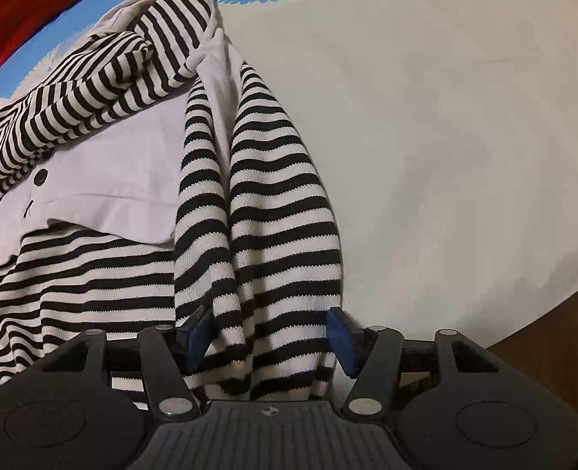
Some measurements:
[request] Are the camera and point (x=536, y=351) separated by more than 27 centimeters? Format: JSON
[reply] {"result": false}
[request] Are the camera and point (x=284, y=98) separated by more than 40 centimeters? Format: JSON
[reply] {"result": false}
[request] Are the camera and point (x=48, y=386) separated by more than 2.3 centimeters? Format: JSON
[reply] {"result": true}
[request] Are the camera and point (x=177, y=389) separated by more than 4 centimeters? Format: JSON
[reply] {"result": true}
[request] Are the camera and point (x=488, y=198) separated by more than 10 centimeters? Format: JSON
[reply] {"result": true}
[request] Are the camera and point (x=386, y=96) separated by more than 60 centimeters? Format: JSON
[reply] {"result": false}
